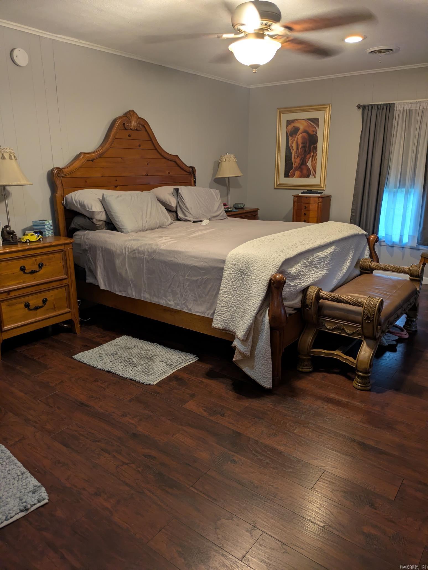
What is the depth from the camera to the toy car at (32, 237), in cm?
339.2
